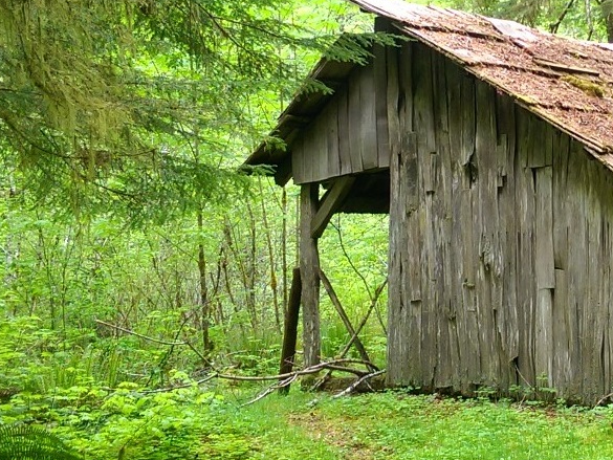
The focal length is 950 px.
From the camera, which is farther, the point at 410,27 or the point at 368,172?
the point at 368,172

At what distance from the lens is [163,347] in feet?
47.3

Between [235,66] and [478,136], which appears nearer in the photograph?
[235,66]

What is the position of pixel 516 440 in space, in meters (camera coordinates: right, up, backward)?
(1.68, -1.68, -7.57)

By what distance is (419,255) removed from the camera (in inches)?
431

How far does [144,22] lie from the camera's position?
557cm

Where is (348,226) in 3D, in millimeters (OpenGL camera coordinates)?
(917, 79, -20274)

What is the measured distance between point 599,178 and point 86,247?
8851mm

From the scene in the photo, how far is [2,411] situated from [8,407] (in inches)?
5.4

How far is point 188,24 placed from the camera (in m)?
5.42

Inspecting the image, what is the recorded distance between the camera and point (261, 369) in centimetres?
1417

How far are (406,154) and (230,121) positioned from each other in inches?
206

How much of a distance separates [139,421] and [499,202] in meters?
4.26

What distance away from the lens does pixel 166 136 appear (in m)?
6.24

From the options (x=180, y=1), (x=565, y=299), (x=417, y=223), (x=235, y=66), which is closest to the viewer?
(x=180, y=1)

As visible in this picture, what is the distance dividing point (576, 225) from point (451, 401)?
2358 mm

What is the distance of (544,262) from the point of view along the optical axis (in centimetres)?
947

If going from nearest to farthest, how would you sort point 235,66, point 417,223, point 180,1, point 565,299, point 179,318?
point 180,1, point 235,66, point 565,299, point 417,223, point 179,318

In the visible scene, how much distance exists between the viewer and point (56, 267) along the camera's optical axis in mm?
14812

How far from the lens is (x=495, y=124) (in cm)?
997

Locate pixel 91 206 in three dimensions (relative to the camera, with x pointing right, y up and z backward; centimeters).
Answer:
(-134, 16, -626)

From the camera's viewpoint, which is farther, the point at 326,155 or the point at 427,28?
the point at 326,155

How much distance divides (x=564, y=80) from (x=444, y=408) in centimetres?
378
